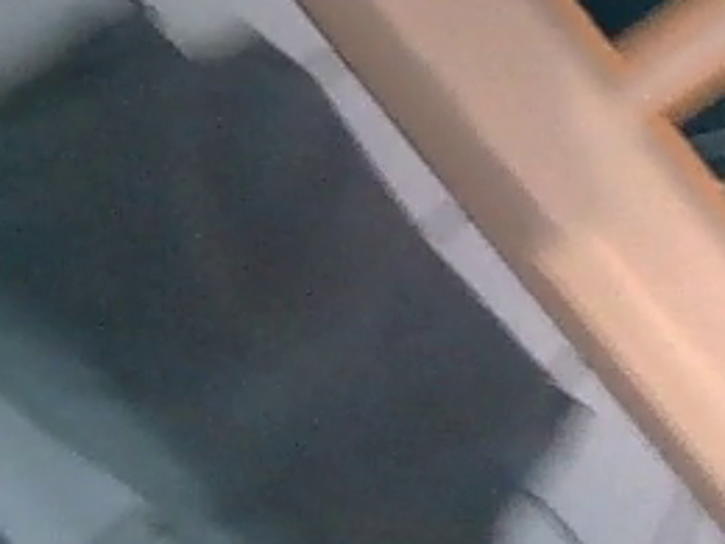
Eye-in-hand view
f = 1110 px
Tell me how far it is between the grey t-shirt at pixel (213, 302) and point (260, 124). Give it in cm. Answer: 9.8
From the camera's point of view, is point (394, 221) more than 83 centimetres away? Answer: no
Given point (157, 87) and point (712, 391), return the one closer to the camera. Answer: point (157, 87)
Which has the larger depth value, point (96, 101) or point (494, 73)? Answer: point (494, 73)
